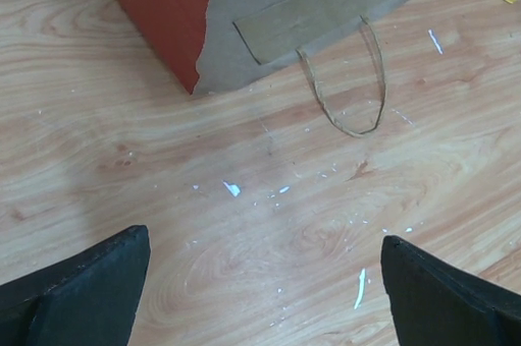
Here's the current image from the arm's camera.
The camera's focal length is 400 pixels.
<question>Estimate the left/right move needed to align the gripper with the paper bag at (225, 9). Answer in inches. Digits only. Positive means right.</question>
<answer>-1.4</answer>
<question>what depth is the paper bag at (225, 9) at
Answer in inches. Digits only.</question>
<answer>12.3</answer>
